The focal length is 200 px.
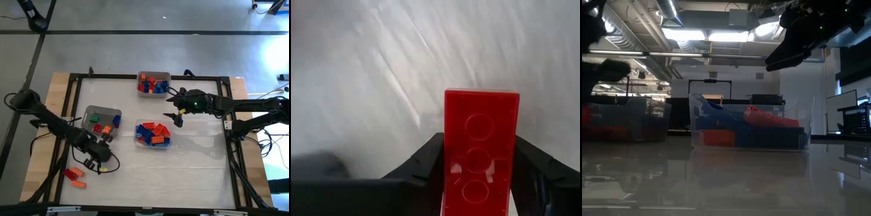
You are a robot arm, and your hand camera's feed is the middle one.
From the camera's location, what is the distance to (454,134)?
0.272ft

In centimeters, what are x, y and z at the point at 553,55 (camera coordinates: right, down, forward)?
(7.8, -3.5, 12.2)

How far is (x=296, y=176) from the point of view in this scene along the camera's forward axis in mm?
162

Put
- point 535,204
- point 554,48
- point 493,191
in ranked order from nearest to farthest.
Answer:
point 535,204
point 493,191
point 554,48

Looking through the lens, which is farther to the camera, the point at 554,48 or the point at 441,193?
the point at 554,48

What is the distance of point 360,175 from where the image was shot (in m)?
0.159

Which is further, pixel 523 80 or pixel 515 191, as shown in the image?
pixel 523 80

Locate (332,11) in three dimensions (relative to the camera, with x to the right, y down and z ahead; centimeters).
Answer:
(-7.8, -7.4, 15.5)

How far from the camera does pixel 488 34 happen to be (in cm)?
13.1

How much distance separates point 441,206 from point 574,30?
133 millimetres

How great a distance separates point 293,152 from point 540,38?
0.693 feet

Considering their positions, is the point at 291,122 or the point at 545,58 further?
the point at 291,122

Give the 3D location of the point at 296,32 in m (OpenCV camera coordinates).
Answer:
(-0.110, -0.060, 0.163)

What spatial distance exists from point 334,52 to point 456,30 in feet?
0.314

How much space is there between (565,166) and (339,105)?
0.155m

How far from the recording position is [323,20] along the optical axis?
0.515 ft

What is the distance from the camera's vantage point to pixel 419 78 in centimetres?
14.3

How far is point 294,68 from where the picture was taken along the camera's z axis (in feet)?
0.544

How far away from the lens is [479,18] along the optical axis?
0.131 metres

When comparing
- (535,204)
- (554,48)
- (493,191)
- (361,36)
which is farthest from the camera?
(361,36)

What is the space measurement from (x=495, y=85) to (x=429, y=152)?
0.076m

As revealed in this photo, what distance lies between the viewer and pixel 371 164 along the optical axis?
157mm

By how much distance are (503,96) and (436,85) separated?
0.070m
